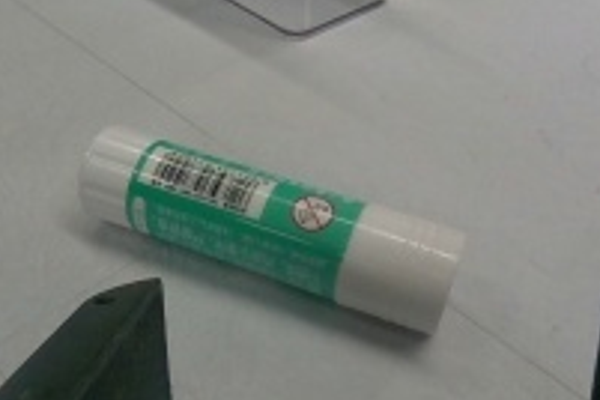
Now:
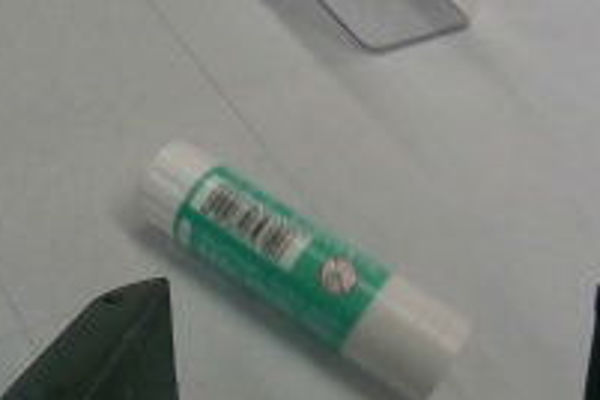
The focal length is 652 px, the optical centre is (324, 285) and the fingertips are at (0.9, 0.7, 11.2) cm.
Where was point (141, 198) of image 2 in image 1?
[85, 189]
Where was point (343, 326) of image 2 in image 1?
[330, 264]
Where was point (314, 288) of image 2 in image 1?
[290, 229]
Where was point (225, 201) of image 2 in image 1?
[174, 169]
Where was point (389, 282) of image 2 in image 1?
[367, 210]
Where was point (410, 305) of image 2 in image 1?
[394, 229]
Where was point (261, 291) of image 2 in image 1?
[233, 254]
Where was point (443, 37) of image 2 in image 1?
[363, 13]
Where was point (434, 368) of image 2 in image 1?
[436, 285]
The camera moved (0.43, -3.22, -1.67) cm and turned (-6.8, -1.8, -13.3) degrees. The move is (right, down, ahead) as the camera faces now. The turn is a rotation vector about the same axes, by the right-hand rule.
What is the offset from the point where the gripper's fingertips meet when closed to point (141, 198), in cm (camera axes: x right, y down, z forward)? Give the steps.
Match in image 1: (85, 189)
Lens distortion: small
Corrected for the turn = (85, 189) rotated by (6.8, 1.8, 13.3) degrees = (139, 59)
Parallax in y = 59 - 198 = -139 px
Pixels from centre = 59 - 285 = -226 px
Depth = (focal length × move down - pixels from centre × move ahead) / parallax = (652 × (-3.22) - (-226) × (-1.67)) / (-139) = (-2099.44 - 377.42) / (-139) = -2476.86 / (-139) = 17.8 cm
Right of the camera = (x - centre x) × depth / focal length = (141 - 324) × 17.8 / 652 = -5.0 cm
Down from the camera = (y - centre y) × depth / focal length = (198 - 285) × 17.8 / 652 = -2.4 cm
From the fingertips = (right, down, depth) - fingertips = (-5.0, -2.4, 17.8) - (0.9, 0.7, 11.2) = (-5.9, -3.1, 6.6) cm
Would the fingertips close on that exact spot? no
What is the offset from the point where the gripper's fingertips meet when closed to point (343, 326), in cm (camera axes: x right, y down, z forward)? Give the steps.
Match in image 1: (330, 264)
Lens distortion: small
Corrected for the turn = (330, 264) rotated by (6.8, 1.8, 13.3) degrees = (364, 191)
Parallax in y = 191 - 326 = -135 px
Pixels from centre = 191 - 285 = -94 px
Depth = (focal length × move down - pixels from centre × move ahead) / parallax = (652 × (-3.22) - (-94) × (-1.67)) / (-135) = (-2099.44 - 156.98) / (-135) = -2256.42 / (-135) = 16.7 cm
Right of the camera = (x - centre x) × depth / focal length = (343 - 324) × 16.7 / 652 = 0.5 cm
Down from the camera = (y - centre y) × depth / focal length = (326 - 285) × 16.7 / 652 = 1.1 cm
From the fingertips = (right, down, depth) - fingertips = (0.5, 1.1, 16.7) - (0.9, 0.7, 11.2) = (-0.4, 0.4, 5.5) cm
Would the fingertips close on that exact spot? no
